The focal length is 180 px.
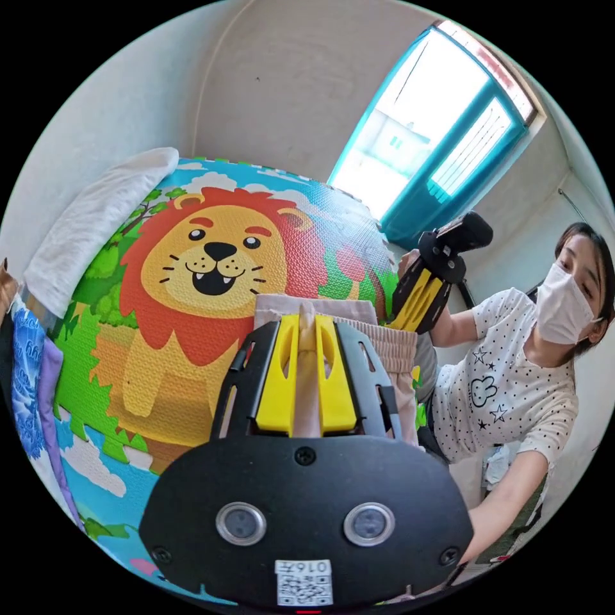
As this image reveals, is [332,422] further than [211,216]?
No

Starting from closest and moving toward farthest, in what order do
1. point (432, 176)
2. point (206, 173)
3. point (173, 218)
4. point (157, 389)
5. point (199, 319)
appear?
point (157, 389), point (199, 319), point (173, 218), point (206, 173), point (432, 176)

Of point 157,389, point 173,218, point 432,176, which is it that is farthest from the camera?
point 432,176

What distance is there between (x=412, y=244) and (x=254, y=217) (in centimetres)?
203.6

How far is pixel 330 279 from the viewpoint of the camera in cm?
26.7

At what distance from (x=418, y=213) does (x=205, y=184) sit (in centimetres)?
187.1

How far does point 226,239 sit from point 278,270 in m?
0.095

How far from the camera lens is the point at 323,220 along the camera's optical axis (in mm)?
335

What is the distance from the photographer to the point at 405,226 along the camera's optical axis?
1.587 m

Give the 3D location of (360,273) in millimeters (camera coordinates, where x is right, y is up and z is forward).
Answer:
(89, 67, 296)

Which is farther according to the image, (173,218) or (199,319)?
(173,218)

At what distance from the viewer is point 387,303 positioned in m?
0.286

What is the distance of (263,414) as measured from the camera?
0.203 feet

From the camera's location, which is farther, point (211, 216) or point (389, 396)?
point (211, 216)

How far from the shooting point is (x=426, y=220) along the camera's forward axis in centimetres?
146.1

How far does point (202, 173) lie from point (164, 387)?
1.466ft

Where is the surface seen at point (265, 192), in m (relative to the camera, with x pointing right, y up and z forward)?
(-0.090, 0.250, 0.322)

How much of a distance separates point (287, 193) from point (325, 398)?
0.408m

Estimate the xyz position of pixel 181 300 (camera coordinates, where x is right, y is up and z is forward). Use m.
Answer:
(-0.151, 0.014, 0.183)

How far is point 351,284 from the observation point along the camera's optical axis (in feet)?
0.908

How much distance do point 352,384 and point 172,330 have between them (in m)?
0.193

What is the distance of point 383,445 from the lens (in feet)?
0.150

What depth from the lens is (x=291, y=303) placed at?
0.214 m
